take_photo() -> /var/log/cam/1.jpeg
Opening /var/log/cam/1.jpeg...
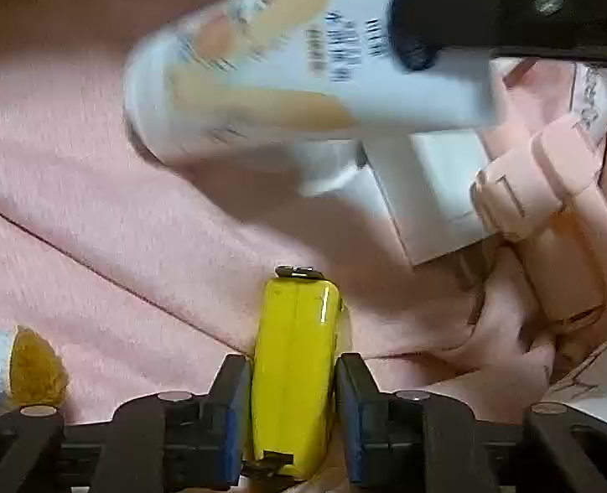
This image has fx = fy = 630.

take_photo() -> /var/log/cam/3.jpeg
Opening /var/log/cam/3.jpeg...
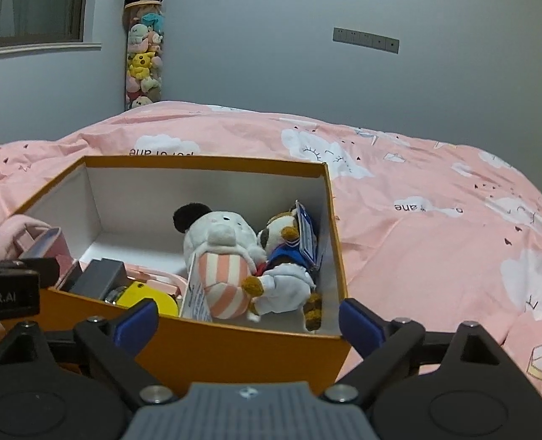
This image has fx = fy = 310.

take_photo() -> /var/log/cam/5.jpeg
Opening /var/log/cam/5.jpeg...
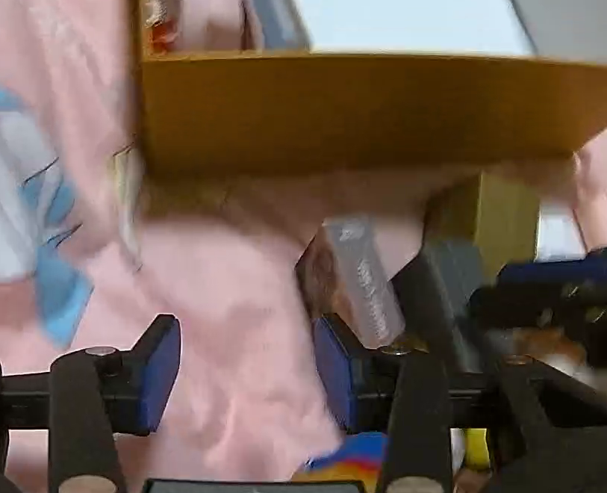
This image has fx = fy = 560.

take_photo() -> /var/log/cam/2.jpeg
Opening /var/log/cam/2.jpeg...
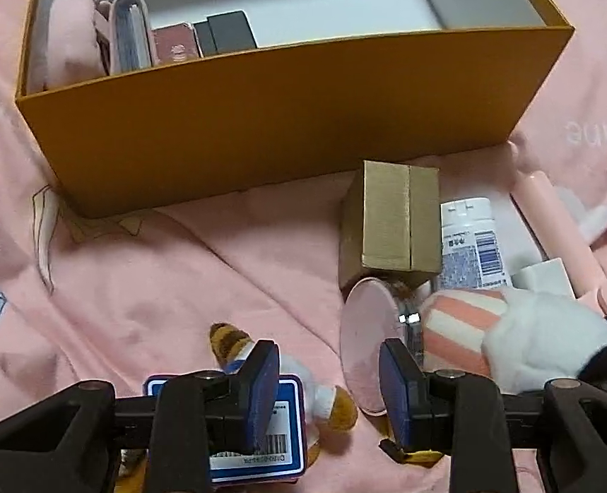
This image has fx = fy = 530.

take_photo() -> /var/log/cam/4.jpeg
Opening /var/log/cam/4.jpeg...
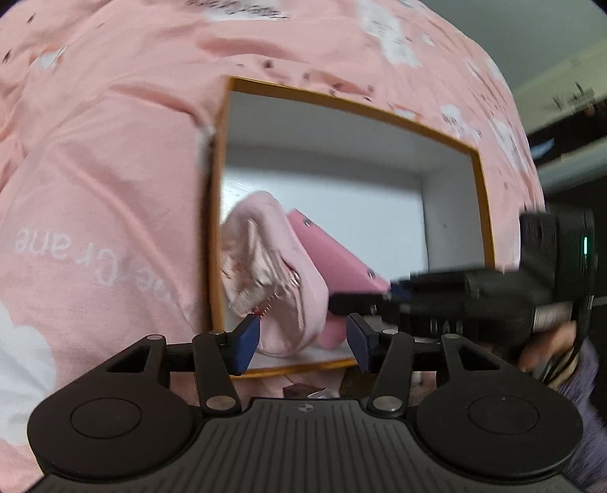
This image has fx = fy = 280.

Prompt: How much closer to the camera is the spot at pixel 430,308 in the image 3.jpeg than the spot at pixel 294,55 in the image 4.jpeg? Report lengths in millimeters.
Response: 63 mm.

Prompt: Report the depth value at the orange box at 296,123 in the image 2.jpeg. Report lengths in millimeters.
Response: 265 mm.

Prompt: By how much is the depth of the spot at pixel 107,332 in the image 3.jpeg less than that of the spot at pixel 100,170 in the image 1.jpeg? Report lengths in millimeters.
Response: 117 mm.

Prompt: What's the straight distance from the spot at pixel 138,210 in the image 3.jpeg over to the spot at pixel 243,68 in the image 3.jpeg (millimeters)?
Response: 1712 mm.

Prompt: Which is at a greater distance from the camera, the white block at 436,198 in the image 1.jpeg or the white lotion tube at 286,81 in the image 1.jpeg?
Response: The white block.

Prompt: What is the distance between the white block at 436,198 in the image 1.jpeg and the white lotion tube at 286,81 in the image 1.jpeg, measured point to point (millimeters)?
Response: 72 mm.

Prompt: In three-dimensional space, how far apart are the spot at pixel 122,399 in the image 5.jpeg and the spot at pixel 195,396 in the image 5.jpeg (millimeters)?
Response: 145 mm.

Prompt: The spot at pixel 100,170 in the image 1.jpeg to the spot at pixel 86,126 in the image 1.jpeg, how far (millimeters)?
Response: 16 mm.

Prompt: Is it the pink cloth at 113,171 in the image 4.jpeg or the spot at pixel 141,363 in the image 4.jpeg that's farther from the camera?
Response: The pink cloth at 113,171 in the image 4.jpeg.

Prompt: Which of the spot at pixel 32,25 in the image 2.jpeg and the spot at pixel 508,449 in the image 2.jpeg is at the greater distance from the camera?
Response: The spot at pixel 32,25 in the image 2.jpeg.

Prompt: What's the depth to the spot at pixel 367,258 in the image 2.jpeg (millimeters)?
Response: 238 mm.

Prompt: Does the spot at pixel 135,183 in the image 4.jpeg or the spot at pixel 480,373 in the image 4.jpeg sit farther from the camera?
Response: The spot at pixel 135,183 in the image 4.jpeg.

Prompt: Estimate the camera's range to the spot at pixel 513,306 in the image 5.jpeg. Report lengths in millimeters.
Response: 215 mm.

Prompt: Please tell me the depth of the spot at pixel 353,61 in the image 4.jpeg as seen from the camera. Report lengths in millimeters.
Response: 368 mm.

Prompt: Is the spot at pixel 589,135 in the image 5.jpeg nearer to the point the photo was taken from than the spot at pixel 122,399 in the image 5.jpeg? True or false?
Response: False.

